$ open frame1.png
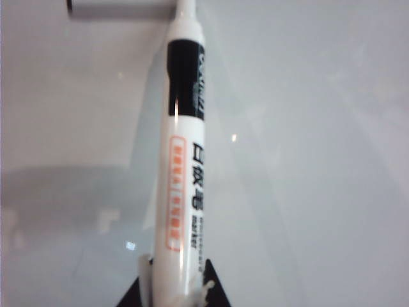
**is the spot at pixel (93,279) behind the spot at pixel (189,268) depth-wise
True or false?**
true

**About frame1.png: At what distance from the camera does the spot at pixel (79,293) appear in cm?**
approximately 25.4cm

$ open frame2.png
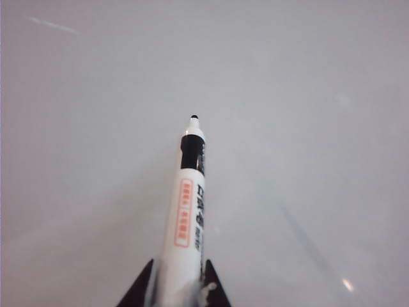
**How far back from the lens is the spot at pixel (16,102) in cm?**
approximately 26.1cm

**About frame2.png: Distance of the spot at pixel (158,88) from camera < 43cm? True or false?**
true

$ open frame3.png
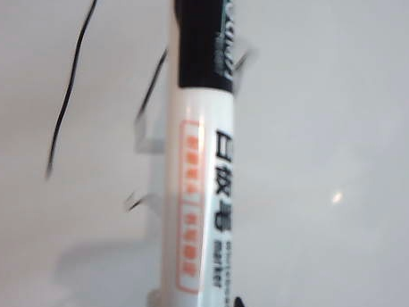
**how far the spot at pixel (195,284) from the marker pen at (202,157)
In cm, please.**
approximately 2.7cm

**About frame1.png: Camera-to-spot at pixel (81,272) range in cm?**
approximately 23.9cm

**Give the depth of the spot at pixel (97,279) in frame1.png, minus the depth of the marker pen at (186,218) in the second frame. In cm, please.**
13.3cm

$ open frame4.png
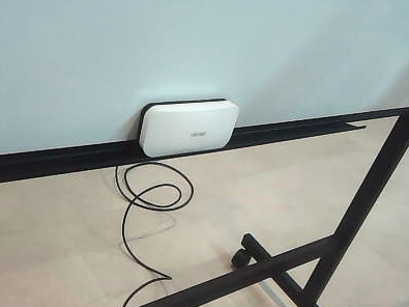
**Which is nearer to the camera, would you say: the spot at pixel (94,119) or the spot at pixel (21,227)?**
the spot at pixel (94,119)

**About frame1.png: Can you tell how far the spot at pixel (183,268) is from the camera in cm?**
approximately 8.9cm

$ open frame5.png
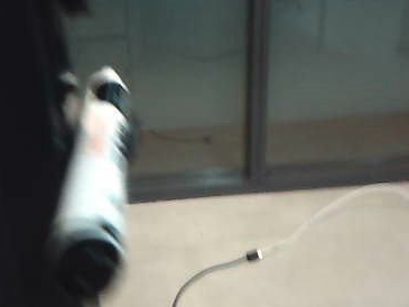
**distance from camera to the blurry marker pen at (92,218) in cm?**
approximately 10.9cm

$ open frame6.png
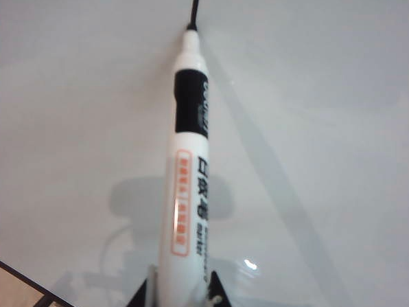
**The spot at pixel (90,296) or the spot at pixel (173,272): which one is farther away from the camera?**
the spot at pixel (90,296)

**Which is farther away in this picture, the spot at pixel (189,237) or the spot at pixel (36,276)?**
the spot at pixel (36,276)

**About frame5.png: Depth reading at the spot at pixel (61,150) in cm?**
approximately 14.1cm

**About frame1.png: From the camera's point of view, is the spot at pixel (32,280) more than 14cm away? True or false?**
true

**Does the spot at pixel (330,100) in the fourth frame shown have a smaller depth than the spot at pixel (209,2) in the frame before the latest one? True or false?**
true

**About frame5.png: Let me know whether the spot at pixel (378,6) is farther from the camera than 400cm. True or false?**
false

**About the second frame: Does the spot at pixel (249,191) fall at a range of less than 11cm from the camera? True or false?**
false

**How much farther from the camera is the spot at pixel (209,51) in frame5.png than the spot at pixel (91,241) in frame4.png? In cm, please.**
20.9cm

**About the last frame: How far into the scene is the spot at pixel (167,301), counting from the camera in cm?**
approximately 8.3cm

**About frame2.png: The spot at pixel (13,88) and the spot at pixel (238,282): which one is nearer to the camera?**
the spot at pixel (238,282)

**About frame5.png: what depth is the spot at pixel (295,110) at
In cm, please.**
approximately 167.3cm

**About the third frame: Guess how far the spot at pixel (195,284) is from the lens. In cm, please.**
approximately 8.5cm

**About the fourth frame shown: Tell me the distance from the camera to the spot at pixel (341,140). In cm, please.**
approximately 237.9cm

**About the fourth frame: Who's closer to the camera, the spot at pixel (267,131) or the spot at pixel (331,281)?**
the spot at pixel (267,131)

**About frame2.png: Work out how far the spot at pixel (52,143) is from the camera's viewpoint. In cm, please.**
approximately 25.7cm

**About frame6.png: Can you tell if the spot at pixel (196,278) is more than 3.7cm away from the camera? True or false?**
true

